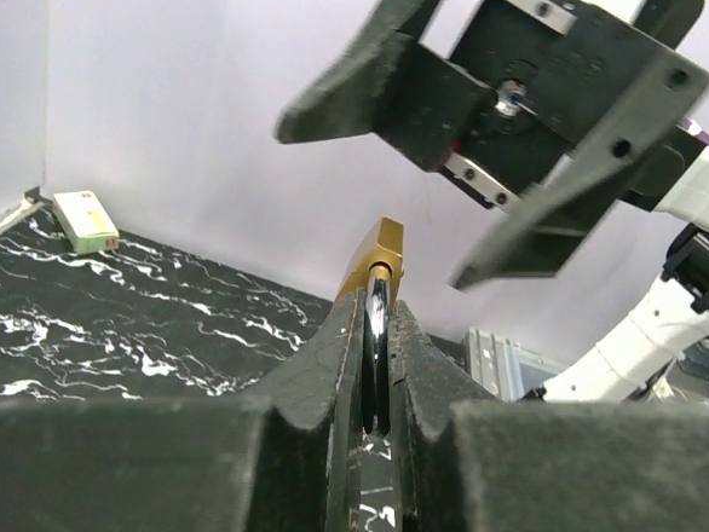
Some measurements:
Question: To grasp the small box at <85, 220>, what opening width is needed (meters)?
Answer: 0.062 m

